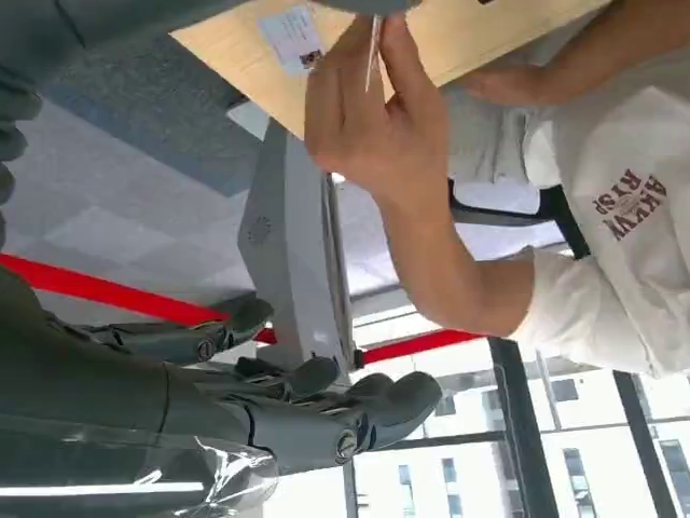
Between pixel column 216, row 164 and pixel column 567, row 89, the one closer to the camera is pixel column 567, row 89.
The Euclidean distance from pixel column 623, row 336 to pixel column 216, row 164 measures 157.9 centimeters.
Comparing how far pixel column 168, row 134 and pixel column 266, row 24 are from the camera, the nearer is pixel column 266, row 24.
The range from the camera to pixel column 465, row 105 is 84.7 centimeters.
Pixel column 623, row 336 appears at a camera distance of 49.6 centimeters.
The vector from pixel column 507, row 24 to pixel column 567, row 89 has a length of 14.6 centimeters.
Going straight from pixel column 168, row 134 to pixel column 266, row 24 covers 125.3 centimeters.
